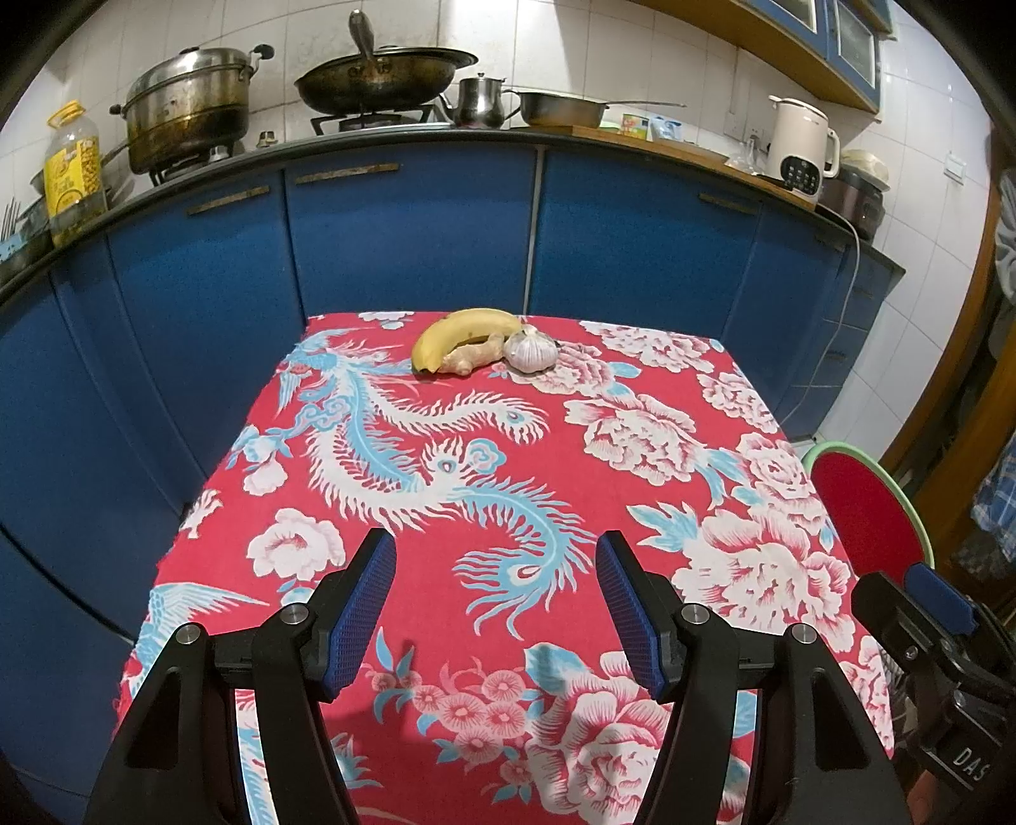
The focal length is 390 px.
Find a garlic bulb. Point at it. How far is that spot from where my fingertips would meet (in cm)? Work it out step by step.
Where the fingertips would meet: pixel (498, 536), depth ≈ 13.1 cm
Garlic bulb: pixel (531, 350), depth ≈ 38.0 cm
Ahead = object depth - fingertip depth = 38.0 - 13.1 = 24.9 cm
Right of the fingertips ≈ 3.1 cm
Down from the fingertips ≈ -11.7 cm
Straight-line distance = sqrt(ahead^2 + right^2 + down^2) = sqrt(24.9^2 + 3.1^2 + (-11.7)^2) = 27.7 cm
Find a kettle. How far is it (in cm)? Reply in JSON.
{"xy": [477, 110], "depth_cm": 67.0}
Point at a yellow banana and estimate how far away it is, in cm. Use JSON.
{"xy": [467, 325], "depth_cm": 41.7}
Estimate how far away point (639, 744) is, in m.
0.154
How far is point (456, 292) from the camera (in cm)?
60.7
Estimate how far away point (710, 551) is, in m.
0.250
